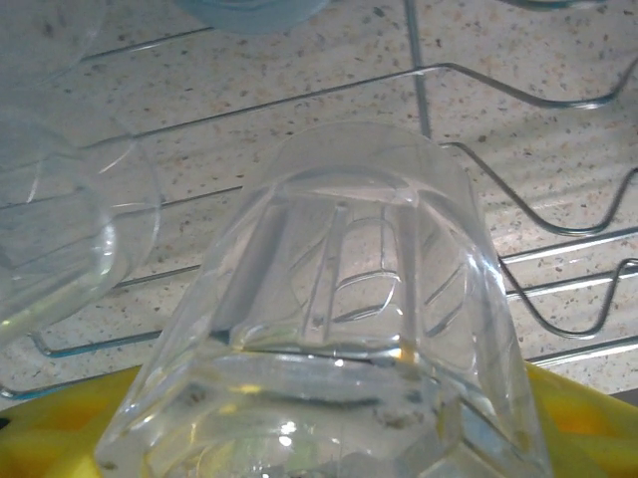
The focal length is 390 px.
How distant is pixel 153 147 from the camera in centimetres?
17.9

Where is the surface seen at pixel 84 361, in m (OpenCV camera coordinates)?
(-0.133, 0.070, 0.218)

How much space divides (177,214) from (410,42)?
13.4 centimetres

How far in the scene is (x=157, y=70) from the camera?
168mm

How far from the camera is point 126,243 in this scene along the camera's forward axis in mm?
194

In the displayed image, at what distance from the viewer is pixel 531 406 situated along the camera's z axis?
0.067 metres

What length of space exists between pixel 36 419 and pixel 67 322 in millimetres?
167

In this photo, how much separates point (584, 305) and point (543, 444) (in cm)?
19.1

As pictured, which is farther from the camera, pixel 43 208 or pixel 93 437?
pixel 43 208

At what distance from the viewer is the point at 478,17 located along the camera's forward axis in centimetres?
16.5

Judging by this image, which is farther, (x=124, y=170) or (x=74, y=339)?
(x=74, y=339)

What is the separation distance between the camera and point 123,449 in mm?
67

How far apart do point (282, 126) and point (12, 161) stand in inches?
4.94

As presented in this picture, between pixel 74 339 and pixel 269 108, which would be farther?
pixel 74 339

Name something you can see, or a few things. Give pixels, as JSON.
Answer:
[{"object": "clear cup", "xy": [349, 300]}]

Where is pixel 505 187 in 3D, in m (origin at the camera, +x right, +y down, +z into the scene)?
(0.093, -0.025, 0.192)

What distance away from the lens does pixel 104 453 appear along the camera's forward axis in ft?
0.204

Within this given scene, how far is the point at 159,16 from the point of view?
0.160 m
